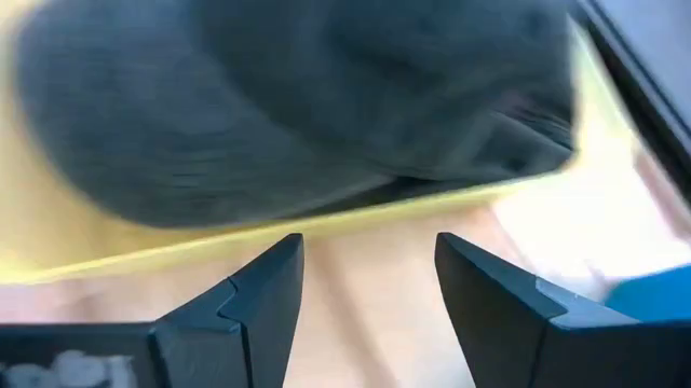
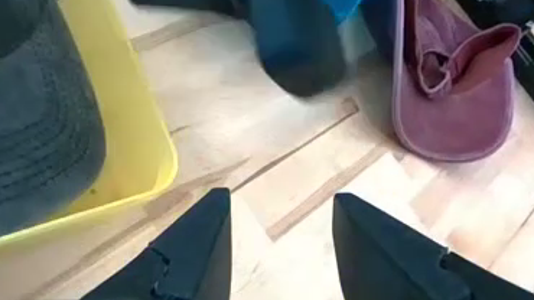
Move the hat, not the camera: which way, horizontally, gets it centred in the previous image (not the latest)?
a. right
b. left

a.

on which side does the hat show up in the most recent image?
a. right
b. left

a.

